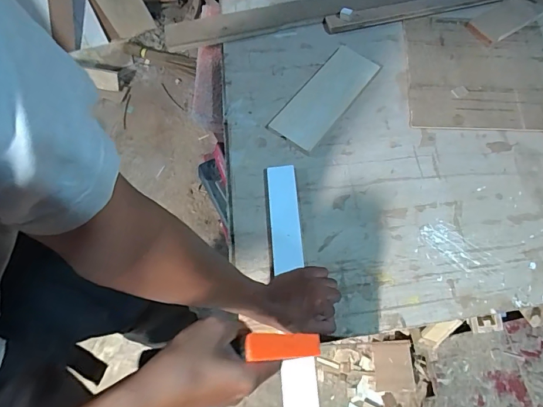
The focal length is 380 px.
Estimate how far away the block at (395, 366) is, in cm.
112.5
